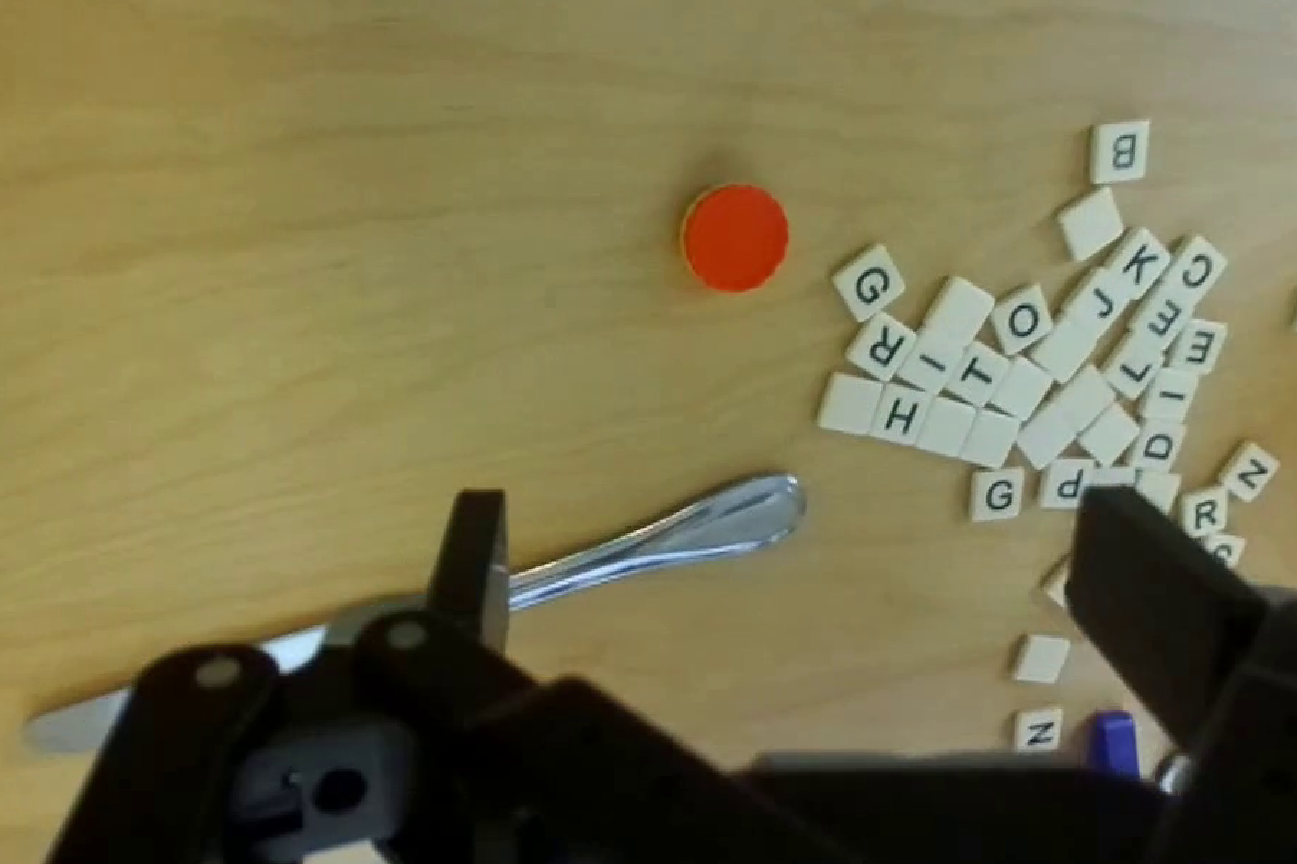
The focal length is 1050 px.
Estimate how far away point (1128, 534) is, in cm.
14.3
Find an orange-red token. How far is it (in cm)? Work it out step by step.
Position in the image: (735, 224)
Endpoints: (735, 184), (735, 292)
Apparent span = 292 - 184 = 108 px
Real span: about 3.2 cm
Depth = focal length * real span / apparent span = 1050 * 3.2 / 108 = 31.1 cm
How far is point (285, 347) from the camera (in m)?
0.30
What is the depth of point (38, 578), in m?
0.30
